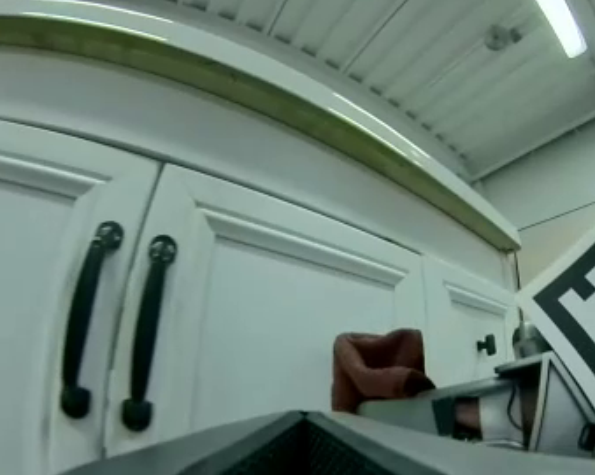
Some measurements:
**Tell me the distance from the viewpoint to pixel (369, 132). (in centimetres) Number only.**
28.9

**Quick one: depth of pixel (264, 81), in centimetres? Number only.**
23.9

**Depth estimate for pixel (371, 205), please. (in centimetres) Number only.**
29.7

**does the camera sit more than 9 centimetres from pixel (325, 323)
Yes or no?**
Yes.

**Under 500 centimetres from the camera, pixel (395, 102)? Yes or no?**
Yes.

